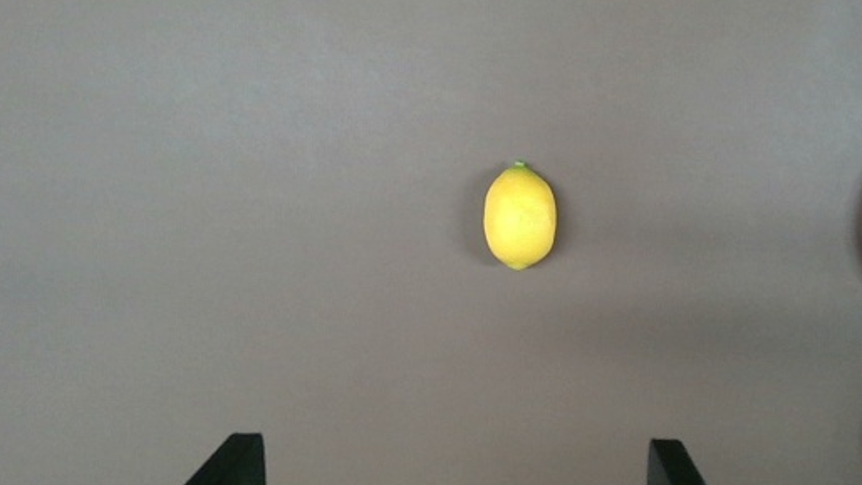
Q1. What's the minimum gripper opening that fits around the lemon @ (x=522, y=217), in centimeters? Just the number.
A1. 7.5

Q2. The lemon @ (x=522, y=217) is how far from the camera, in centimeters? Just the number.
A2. 54.3

